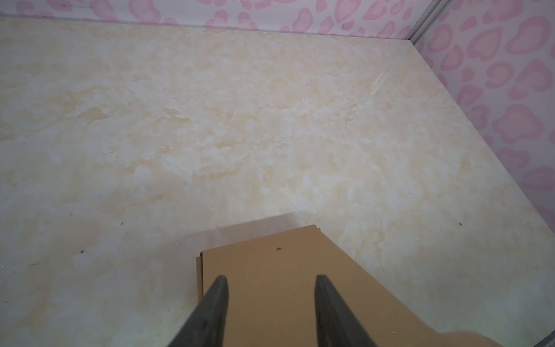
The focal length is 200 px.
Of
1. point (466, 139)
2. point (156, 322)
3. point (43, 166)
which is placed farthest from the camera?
point (466, 139)

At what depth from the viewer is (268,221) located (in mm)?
314

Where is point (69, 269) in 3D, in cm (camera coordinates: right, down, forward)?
(-24.2, 10.4, 23.1)

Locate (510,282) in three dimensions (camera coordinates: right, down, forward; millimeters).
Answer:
(410, 179, 379)

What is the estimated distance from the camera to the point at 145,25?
420 mm

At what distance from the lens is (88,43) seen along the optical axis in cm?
36.6

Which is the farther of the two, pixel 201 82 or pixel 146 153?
pixel 201 82

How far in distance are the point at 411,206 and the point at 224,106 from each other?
1.295 feet

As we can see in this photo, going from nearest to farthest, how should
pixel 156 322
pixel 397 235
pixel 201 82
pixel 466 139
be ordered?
pixel 156 322 < pixel 397 235 < pixel 201 82 < pixel 466 139

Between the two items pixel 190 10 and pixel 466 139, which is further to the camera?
pixel 466 139

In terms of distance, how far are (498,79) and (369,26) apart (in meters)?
0.36

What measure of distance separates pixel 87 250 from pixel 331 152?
15.40 inches

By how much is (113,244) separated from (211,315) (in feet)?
0.86

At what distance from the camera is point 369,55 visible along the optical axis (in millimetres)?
578

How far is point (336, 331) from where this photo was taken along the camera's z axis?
0.221 feet

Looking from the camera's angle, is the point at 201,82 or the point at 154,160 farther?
the point at 201,82

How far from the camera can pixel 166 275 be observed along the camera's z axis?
0.25 metres

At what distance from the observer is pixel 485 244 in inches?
15.74

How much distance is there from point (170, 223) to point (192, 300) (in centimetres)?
9.7

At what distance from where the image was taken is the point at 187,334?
0.06 meters

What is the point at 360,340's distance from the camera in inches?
2.38

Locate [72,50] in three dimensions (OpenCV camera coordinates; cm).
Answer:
(-36.9, -20.8, 35.2)

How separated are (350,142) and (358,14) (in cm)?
40.2
